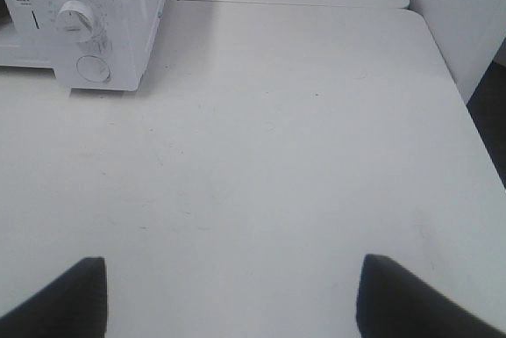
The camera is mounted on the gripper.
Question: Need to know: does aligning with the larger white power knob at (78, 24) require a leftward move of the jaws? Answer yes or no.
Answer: yes

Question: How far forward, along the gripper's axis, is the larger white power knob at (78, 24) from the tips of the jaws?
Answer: 360 millimetres

